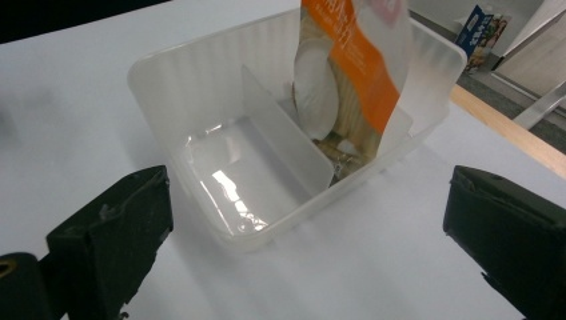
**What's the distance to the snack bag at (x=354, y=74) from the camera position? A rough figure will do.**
Depth: 18 cm.

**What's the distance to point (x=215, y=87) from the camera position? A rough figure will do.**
Depth: 26 cm.

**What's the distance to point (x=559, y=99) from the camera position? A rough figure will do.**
Depth: 127 cm.

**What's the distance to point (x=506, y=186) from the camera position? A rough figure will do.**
Depth: 7 cm.

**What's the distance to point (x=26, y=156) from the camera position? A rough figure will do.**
Depth: 26 cm.

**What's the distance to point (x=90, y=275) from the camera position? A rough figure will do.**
Depth: 6 cm.

